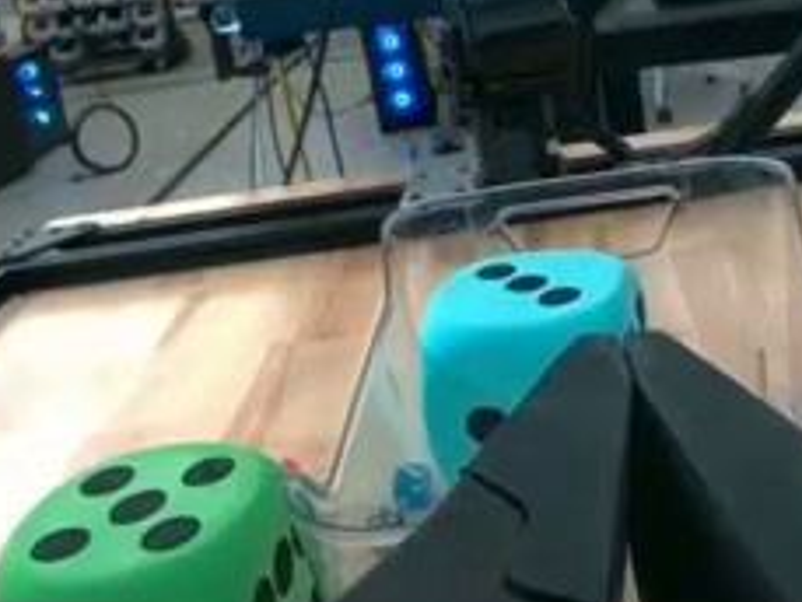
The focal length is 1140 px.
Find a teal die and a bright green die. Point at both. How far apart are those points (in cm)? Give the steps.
Teal die: pixel (523, 302), depth: about 42.6 cm
Bright green die: pixel (166, 537), depth: about 31.6 cm
Gap across the image: about 11.3 cm
Depth gap = 42.6 - 31.6 = 11.0 cm
Total distance = sqrt(gap across the image^2 + depth gap^2) = sqrt(11.3^2 + 11.0^2) = 15.8 cm
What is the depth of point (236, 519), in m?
0.32
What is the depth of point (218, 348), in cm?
64.6
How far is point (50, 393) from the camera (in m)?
0.62
